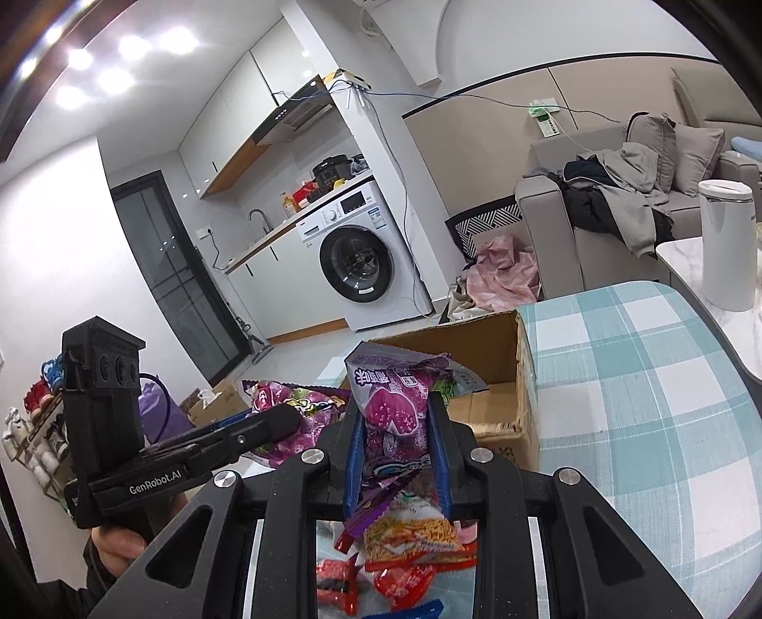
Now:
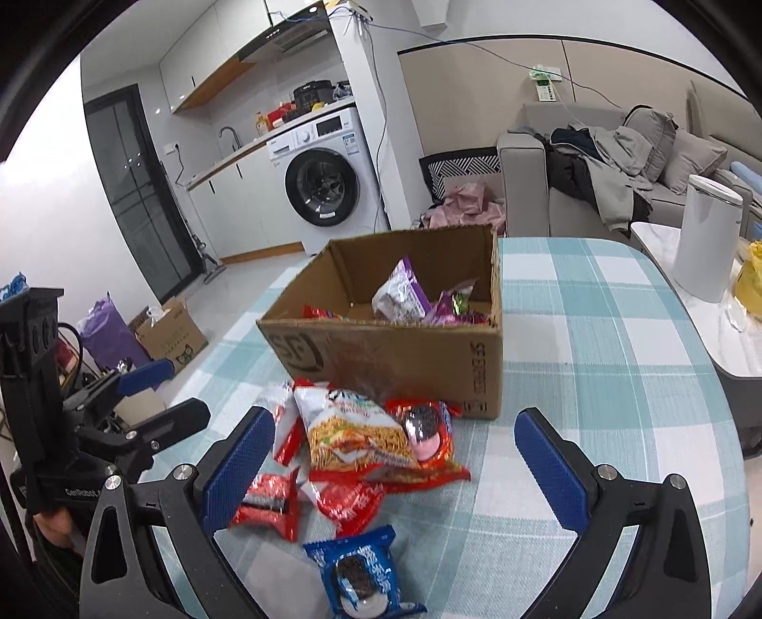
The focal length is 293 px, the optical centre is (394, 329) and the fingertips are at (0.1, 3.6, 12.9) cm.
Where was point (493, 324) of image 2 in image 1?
[518, 429]
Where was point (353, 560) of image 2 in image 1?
out of view
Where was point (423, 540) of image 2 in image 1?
[468, 609]
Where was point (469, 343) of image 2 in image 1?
[498, 448]
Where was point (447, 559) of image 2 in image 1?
out of view
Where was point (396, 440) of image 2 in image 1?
[440, 529]
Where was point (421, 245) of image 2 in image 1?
[452, 340]
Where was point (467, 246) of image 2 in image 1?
[496, 339]
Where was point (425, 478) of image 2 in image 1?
[469, 557]
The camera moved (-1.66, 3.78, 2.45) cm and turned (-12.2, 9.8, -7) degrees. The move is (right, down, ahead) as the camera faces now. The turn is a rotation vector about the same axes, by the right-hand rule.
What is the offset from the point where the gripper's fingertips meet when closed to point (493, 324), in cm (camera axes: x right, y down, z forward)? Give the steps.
Same point in image 1: (518, 429)
Lens distortion: too large to triangulate
Depth by eye ≈ 17.8 cm
Right of the camera ≈ 6.2 cm
Down from the camera ≈ -0.3 cm
Offset = (right, down, depth) − fingertips = (6.2, -0.3, 17.8) − (0.1, 3.6, 12.9) = (6.1, -3.9, 4.9) cm
Between the fingers? no
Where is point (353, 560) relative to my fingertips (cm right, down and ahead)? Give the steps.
Same point in image 1: out of view, so can't triangulate
Depth by eye ≈ 14.8 cm
Right of the camera ≈ -2.8 cm
Down from the camera ≈ 15.4 cm
Offset = (right, down, depth) − fingertips = (-2.8, 15.4, 14.8) − (0.1, 3.6, 12.9) = (-2.9, 11.8, 1.9) cm
Between the fingers? no
